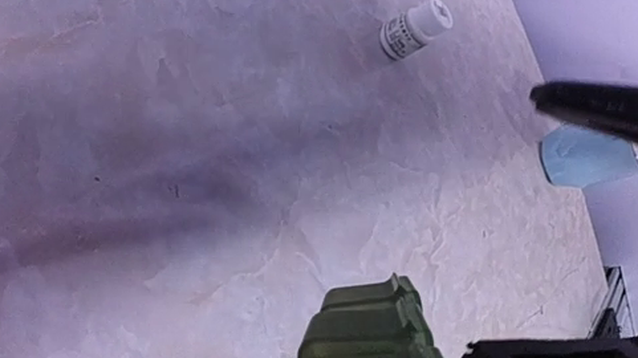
whats closer to the camera the bottle or the green container near (x=376, y=329)
Answer:
the green container
Actual length of the bottle, please. Give it in meters.
Answer:
around 0.056 m
How far is it from the bottle near (x=417, y=25) over to the green container near (x=376, y=329) (meters)?
Answer:
around 0.273 m
Grasp planning: width of the bottle (meters)?
Answer:
around 0.028 m
